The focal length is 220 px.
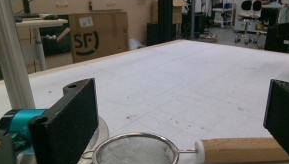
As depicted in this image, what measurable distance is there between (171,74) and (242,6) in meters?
4.25

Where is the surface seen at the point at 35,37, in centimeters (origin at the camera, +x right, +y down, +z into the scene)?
(-89.5, -36.8, 184.0)

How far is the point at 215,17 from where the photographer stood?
5.00 meters

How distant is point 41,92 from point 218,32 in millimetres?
4897

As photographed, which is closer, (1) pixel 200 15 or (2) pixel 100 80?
(2) pixel 100 80

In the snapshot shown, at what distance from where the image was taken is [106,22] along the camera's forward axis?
195.5cm

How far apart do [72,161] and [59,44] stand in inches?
109.13

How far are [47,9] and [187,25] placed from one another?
2.36 meters

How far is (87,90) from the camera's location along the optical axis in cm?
9.4

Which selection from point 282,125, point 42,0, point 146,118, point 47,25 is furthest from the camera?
point 42,0

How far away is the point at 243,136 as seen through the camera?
0.721 ft

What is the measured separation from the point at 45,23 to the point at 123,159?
4.916ft

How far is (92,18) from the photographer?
190.0 centimetres

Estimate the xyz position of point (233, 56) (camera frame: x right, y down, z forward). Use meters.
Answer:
(0.230, -0.066, 0.543)

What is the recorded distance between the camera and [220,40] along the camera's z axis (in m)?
3.96

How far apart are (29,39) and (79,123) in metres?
2.11

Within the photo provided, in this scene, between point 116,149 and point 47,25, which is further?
point 47,25

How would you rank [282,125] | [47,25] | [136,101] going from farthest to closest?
[47,25] > [136,101] > [282,125]

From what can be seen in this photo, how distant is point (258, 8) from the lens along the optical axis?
3963 millimetres

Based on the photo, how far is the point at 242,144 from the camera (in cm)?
17.9

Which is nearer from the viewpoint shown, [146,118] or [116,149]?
[116,149]

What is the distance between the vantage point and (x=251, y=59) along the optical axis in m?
0.51

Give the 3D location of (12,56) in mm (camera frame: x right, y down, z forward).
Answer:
(-108, -21, 184)
